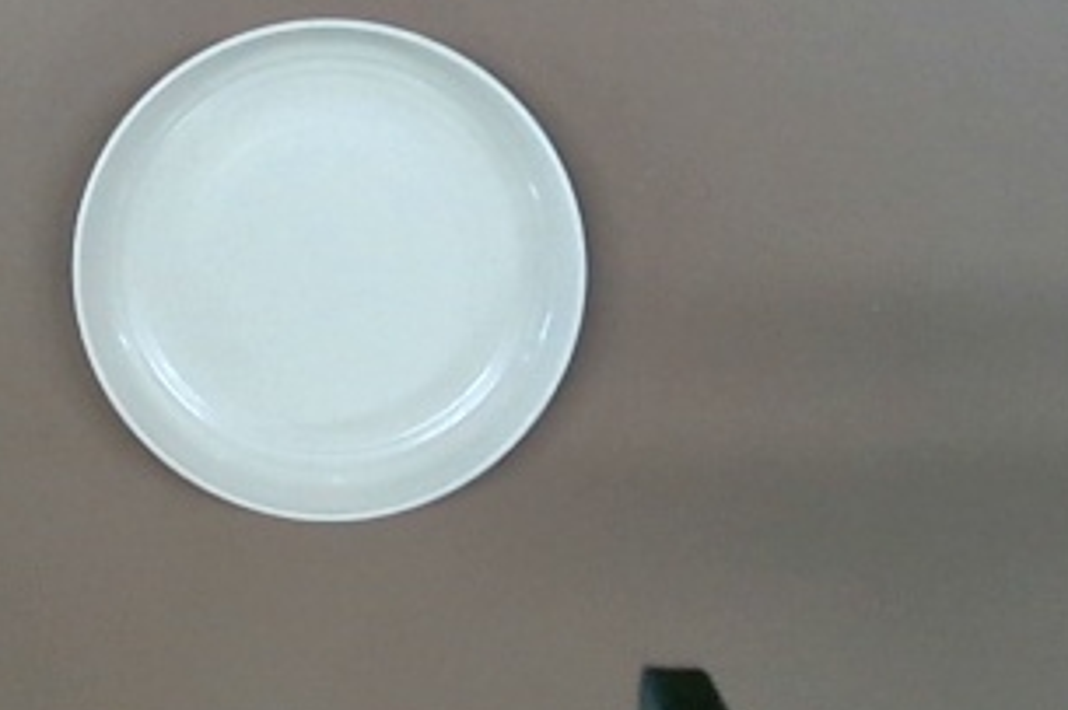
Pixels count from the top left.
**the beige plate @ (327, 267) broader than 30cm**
no

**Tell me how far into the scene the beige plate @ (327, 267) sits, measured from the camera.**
54.2cm

